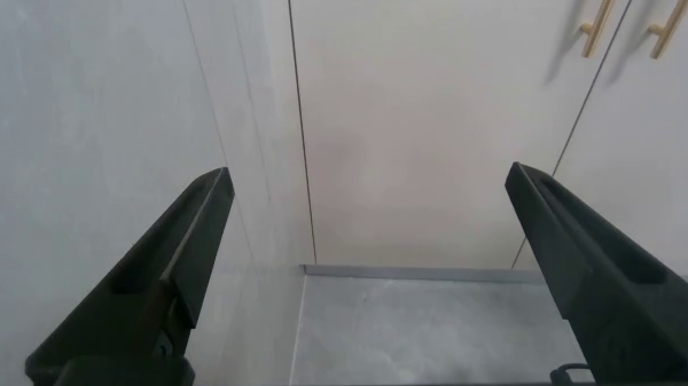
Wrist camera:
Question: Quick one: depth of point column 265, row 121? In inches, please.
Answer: 18.1 in.

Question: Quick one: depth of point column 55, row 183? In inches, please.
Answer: 5.7 in.

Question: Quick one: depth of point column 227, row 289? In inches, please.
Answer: 13.1 in.

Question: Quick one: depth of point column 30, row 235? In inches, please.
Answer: 5.6 in.

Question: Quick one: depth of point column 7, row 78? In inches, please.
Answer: 4.9 in.

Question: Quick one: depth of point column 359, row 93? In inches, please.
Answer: 20.4 in.

